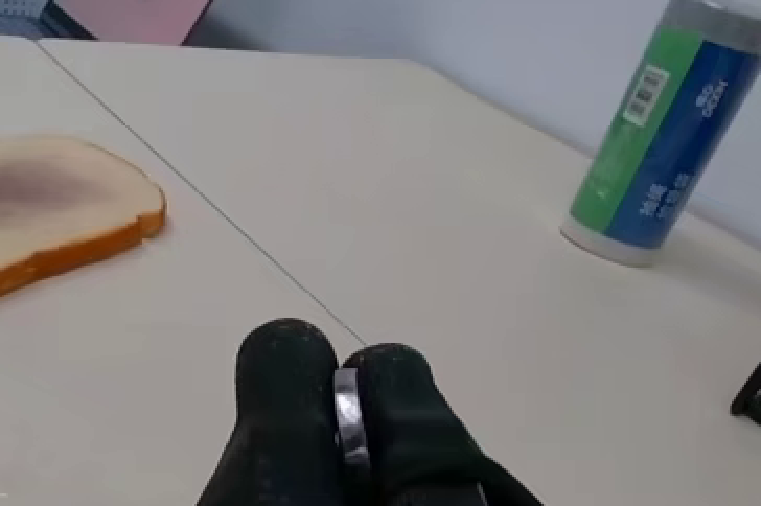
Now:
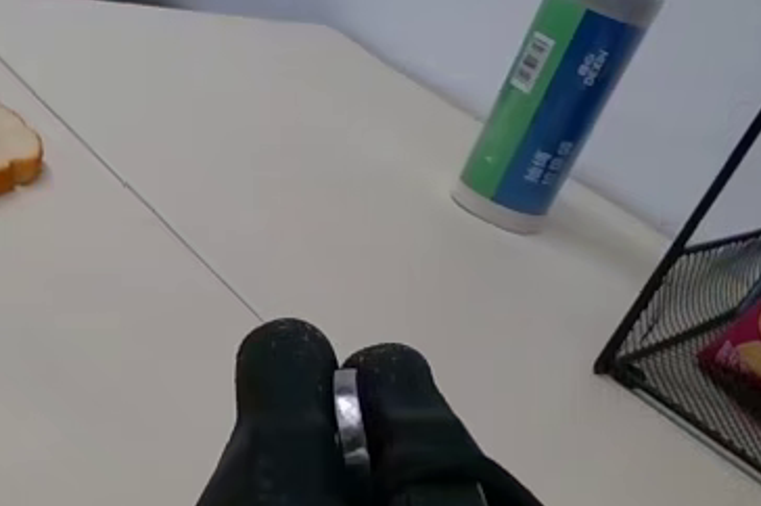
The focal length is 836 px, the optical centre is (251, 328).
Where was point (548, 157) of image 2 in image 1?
[664, 190]
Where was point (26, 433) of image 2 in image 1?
[181, 491]
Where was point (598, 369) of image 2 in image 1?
[736, 409]
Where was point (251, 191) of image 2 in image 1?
[364, 235]
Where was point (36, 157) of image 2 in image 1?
[160, 211]
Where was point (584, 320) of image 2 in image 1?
[713, 358]
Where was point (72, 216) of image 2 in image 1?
[197, 268]
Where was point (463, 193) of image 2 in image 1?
[573, 228]
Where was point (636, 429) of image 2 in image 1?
out of view
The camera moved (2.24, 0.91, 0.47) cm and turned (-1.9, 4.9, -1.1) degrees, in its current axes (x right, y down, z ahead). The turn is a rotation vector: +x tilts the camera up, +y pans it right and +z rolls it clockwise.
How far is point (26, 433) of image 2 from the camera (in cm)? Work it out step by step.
Same point in image 1: (181, 491)
Lens distortion: small
Corrected for the turn = (181, 491) rotated by (1.9, -4.9, 1.1) degrees = (106, 462)
Shift in x = 106 - 26 = 80 px
Pixels from centre = 106 - 251 = -145 px
Depth = (focal length · move right - pixels from centre · move ahead) / shift = (836 · 2.24 - (-145) · 0.47) / 80 = (1872.64 - (-68.15)) / 80 = 1940.79 / 80 = 24.3 cm
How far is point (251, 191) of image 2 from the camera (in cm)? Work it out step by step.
Same point in image 1: (364, 235)
Lens distortion: small
Corrected for the turn = (364, 235) rotated by (1.9, -4.9, 1.1) degrees = (294, 209)
Shift in x = 294 - 251 = 43 px
Pixels from centre = 294 - 251 = 43 px
Depth = (focal length · move right - pixels from centre · move ahead) / shift = (836 · 2.24 - 43 · 0.47) / 43 = (1872.64 - 20.21) / 43 = 1852.43 / 43 = 43.1 cm
